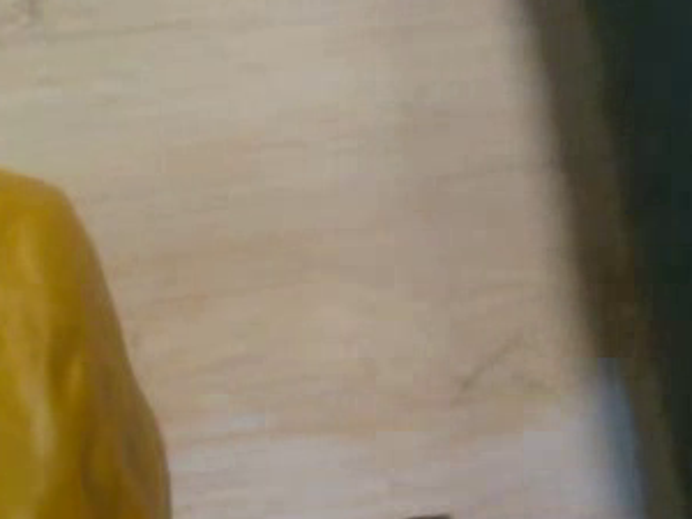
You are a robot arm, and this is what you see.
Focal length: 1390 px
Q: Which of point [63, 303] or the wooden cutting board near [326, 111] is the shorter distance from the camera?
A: Should be point [63, 303].
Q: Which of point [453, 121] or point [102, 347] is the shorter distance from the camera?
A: Should be point [102, 347].
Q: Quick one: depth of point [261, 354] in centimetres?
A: Looks like 24.0 cm.
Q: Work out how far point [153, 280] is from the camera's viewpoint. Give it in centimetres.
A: 24.3 cm, roughly.
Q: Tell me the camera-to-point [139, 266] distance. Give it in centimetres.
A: 24.3 cm from the camera.
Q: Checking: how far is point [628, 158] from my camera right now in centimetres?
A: 21.7 cm.
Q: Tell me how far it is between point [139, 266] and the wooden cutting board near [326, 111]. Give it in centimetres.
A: I'd say 4.2 cm.
